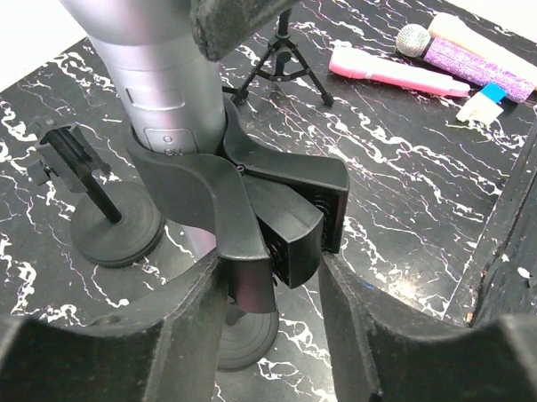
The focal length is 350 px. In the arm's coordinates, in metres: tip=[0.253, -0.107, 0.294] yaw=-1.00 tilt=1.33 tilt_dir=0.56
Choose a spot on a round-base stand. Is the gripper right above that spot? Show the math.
Round-base stand: at (109, 244)
Spot straight below the gripper: (273, 258)
Gap right in the image ≈ -0.182 m
Gap up in the image ≈ 0.103 m
Image right, in the arm's axes = (cos(yaw), sin(yaw)) = (cos(-1.00), sin(-1.00)) = (0.540, -0.841)
Image up, in the arm's axes = (-sin(yaw), cos(yaw)) = (0.841, 0.540)
Move = gap right * image right + gap up * image up = -0.182 * (0.540, -0.841) + 0.103 * (0.841, 0.540) = (-0.012, 0.209) m
New position = tip + move = (0.253, -0.107) + (-0.012, 0.209) = (0.241, 0.102) m
Length of the move = sqrt((-0.012)^2 + 0.209^2) = 0.209 m
Lined up (within 0.02 m)? 0.209 >= 0.02, so no
